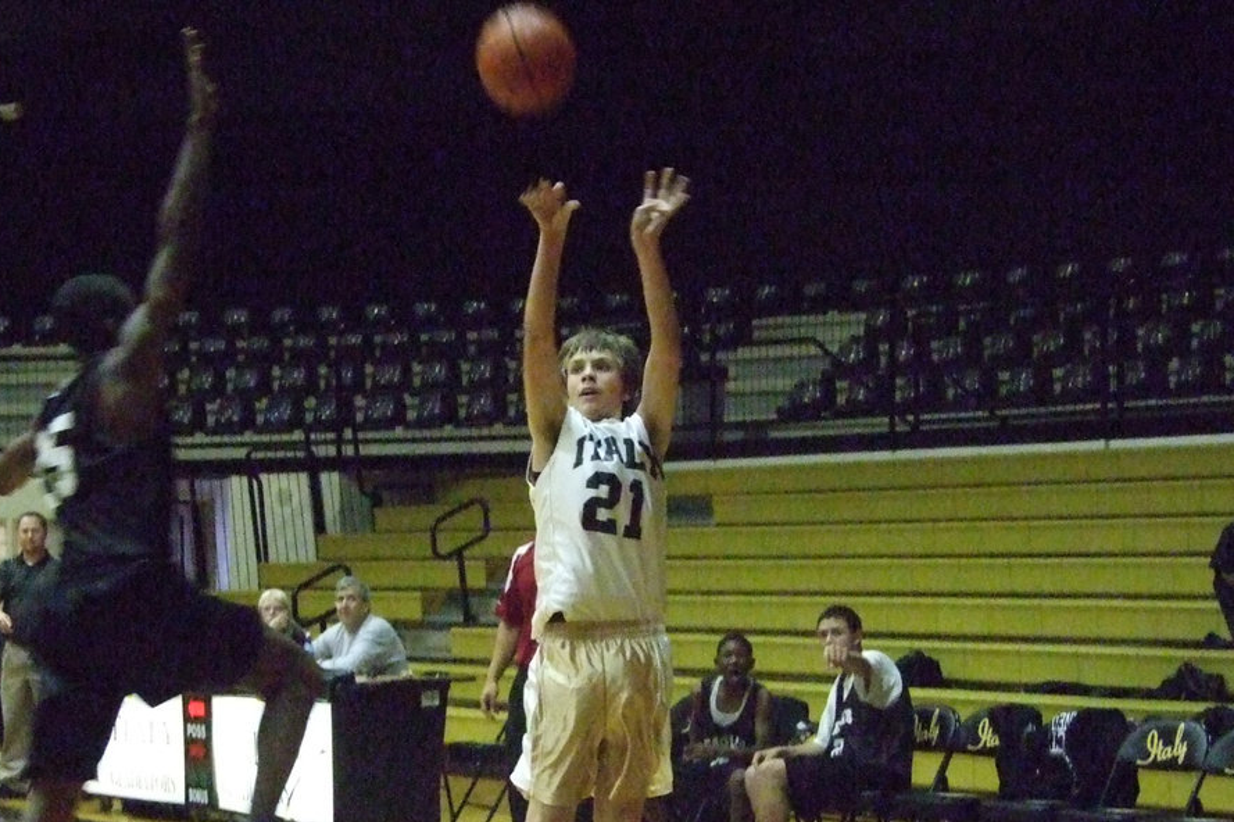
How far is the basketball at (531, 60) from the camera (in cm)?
608.2
